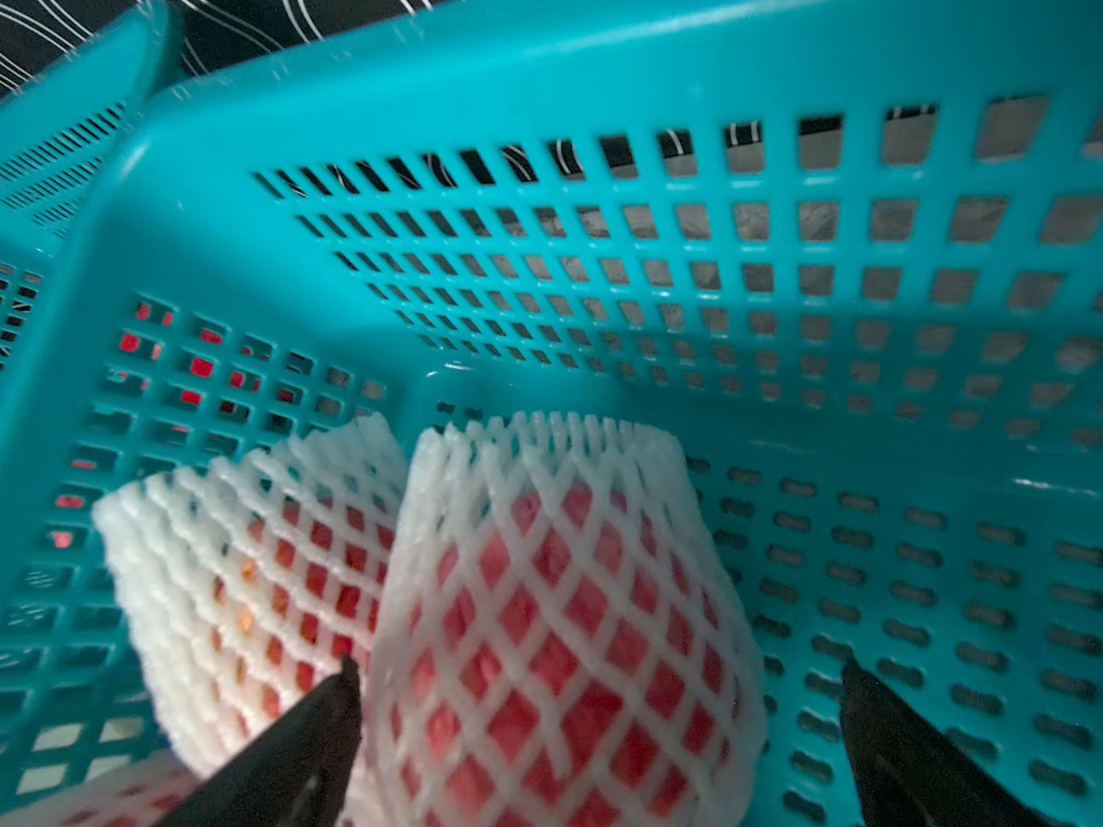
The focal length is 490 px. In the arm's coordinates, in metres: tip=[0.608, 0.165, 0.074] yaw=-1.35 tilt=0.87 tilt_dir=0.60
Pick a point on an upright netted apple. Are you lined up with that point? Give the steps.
Upright netted apple: at (560, 627)
Going straight down, the gripper lands at: (607, 703)
Error right in the image ≈ 0.000 m
Error up in the image ≈ 0.013 m
Image right, in the arm's axes = (cos(yaw), sin(yaw)) = (cos(-1.35), sin(-1.35)) = (0.219, -0.976)
Image up, in the arm's axes = (-sin(yaw), cos(yaw)) = (0.976, 0.219)
Move = error right × image right + error up × image up = 0.000 × (0.219, -0.976) + 0.013 × (0.976, 0.219) = (0.013, 0.003) m
Goal = tip + move = (0.608, 0.165) + (0.013, 0.003) = (0.621, 0.168) m
Distance to move = √(0.013² + 0.003²) = 0.013 m
Lined up (within 0.02 m)? 0.013 < 0.02, so yes
